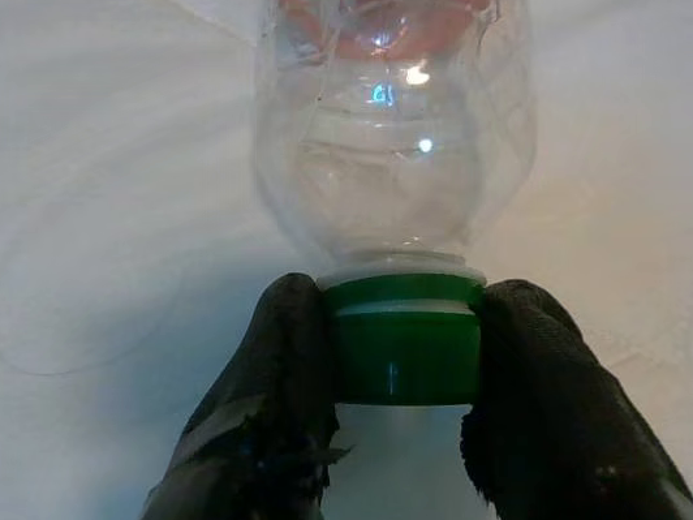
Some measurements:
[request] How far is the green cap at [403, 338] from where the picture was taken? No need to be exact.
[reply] 80 mm
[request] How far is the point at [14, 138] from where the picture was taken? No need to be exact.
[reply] 116 mm
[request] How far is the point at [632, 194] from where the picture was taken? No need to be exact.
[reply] 132 mm
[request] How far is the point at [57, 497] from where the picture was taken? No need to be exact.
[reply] 102 mm
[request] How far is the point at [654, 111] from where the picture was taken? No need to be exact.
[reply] 140 mm
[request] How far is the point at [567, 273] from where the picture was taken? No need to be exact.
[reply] 125 mm
